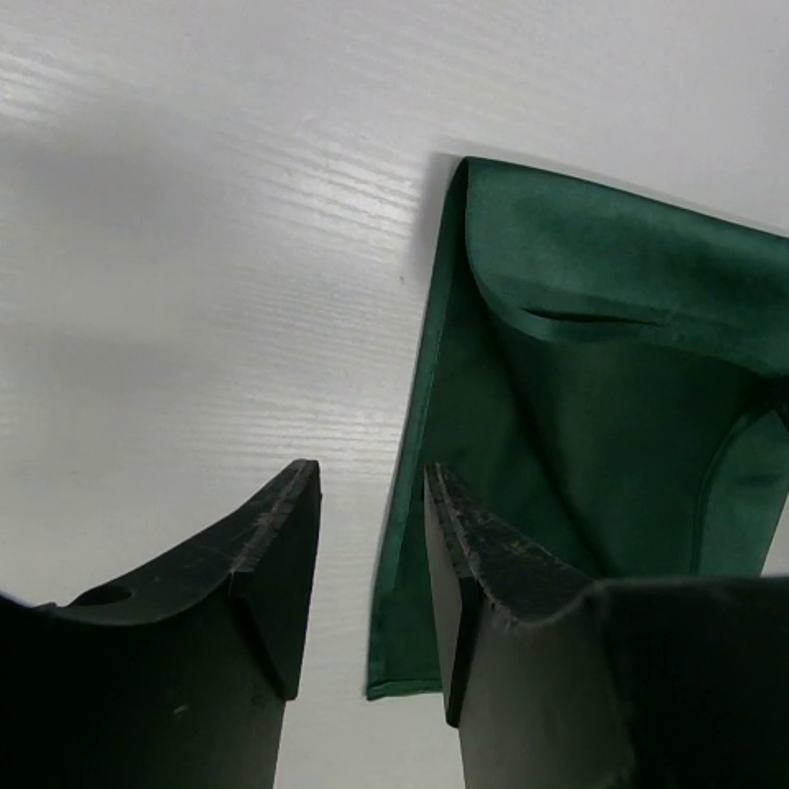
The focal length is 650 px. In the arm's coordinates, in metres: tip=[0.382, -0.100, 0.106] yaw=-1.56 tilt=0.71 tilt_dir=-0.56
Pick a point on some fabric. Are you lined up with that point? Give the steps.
Fabric: at (609, 327)
Going straight down, the gripper lands at: (267, 375)
Gap right in the image ≈ 0.155 m
Gap up in the image ≈ 0.004 m
Image right, in the arm's axes = (cos(yaw), sin(yaw)) = (cos(-1.56), sin(-1.56)) = (0.011, -1.000)
Image up, in the arm's axes = (-sin(yaw), cos(yaw)) = (1.000, 0.011)
Move = gap right · image right + gap up · image up = 0.155 · (0.011, -1.000) + 0.004 · (1.000, 0.011) = (0.006, -0.155) m
Target = tip + move = (0.382, -0.100) + (0.006, -0.155) = (0.388, -0.255) m
Distance to move = √(0.006² + (-0.155)²) = 0.155 m
Lined up (within 0.02 m)? 0.155 ≥ 0.02, so no
